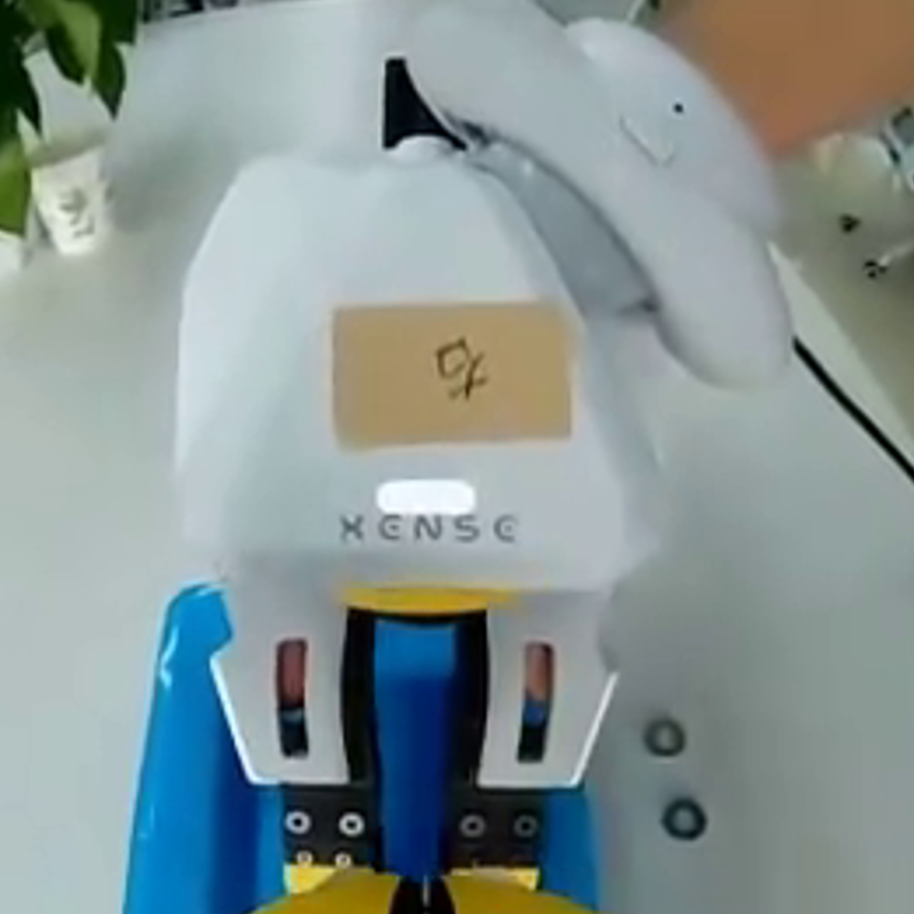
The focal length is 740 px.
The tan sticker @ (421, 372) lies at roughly 7 centimetres from the camera.
